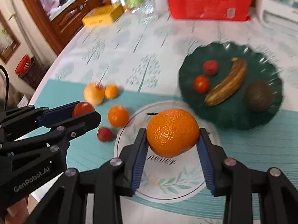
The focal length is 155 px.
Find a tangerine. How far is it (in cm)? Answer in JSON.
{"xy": [173, 133], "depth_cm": 10.0}
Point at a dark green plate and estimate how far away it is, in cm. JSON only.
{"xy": [232, 119], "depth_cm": 27.8}
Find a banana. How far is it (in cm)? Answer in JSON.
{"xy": [226, 82], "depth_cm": 29.2}
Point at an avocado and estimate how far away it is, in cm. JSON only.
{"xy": [259, 95], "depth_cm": 24.9}
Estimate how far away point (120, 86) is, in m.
0.376
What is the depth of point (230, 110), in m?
0.295
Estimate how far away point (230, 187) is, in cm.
6.2
